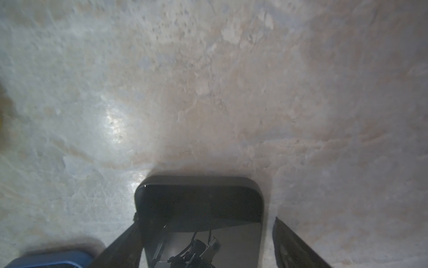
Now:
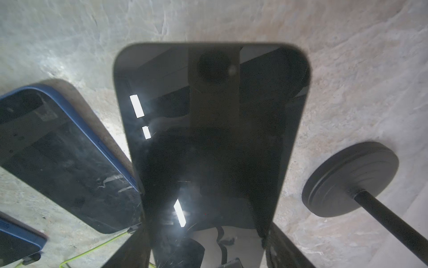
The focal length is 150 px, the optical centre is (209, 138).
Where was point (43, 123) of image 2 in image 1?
out of view
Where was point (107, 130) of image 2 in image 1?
out of view
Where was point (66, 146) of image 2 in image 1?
out of view
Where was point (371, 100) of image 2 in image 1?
out of view
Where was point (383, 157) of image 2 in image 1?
out of view
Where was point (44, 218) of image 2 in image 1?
out of view
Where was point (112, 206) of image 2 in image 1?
out of view
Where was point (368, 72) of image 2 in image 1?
out of view
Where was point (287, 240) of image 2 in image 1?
on the gripper
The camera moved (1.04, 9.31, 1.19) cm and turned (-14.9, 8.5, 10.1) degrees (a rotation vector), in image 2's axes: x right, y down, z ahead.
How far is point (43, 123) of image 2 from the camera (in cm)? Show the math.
In image 1: out of view, so can't triangulate
Estimated depth ≈ 10.0 cm
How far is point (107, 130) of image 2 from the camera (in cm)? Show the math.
In image 1: out of view, so can't triangulate
Estimated depth ≈ 11.6 cm
